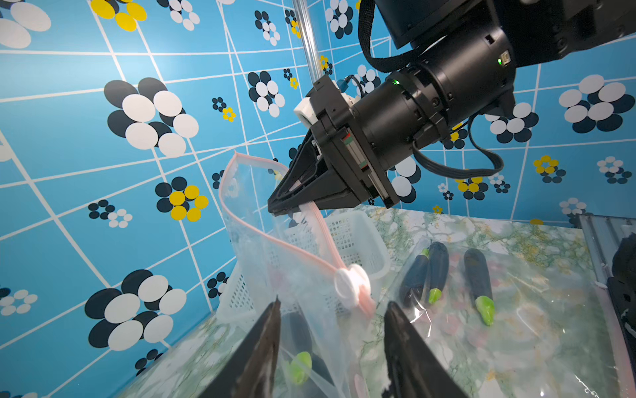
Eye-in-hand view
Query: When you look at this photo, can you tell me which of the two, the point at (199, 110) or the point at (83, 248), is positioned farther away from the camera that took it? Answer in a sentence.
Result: The point at (199, 110) is further.
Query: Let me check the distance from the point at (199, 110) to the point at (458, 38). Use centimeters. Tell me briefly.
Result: Around 61.9 cm, point to point.
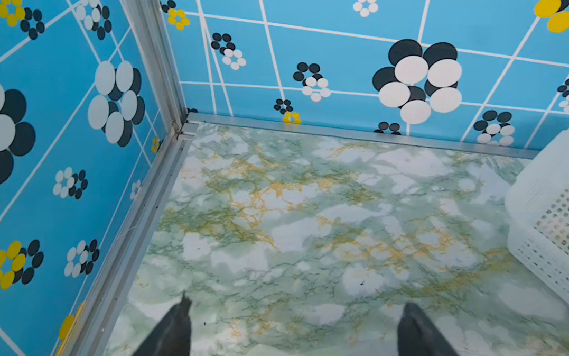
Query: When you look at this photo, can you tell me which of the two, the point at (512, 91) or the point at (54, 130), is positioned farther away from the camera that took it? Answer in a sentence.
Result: The point at (512, 91) is further.
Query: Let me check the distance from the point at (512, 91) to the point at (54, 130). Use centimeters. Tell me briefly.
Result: Around 69.4 cm, point to point.
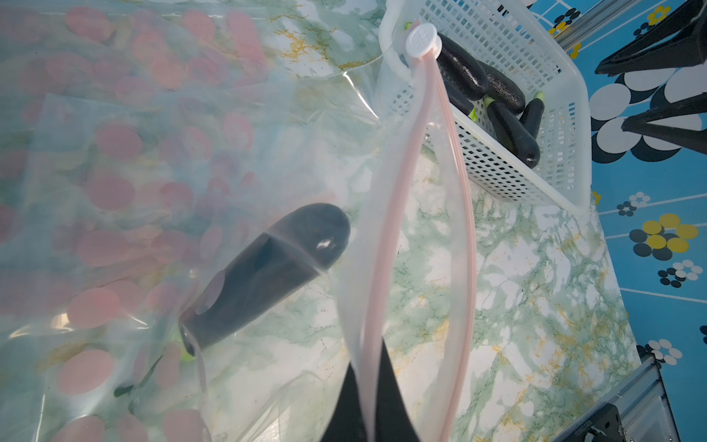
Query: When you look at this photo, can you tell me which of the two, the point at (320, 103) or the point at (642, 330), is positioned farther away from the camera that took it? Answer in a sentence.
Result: The point at (642, 330) is further.
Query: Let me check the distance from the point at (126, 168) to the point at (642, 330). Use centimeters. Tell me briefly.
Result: Around 95.8 cm, point to point.
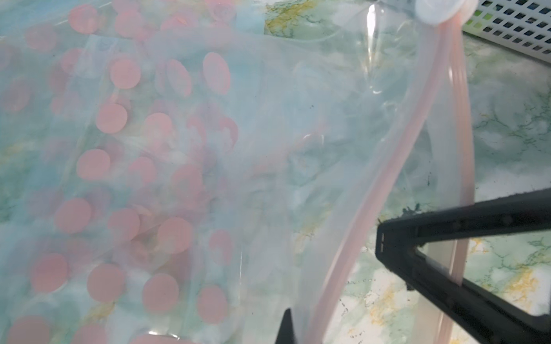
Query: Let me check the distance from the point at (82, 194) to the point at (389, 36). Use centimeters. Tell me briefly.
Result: Around 32.7 cm, point to point.
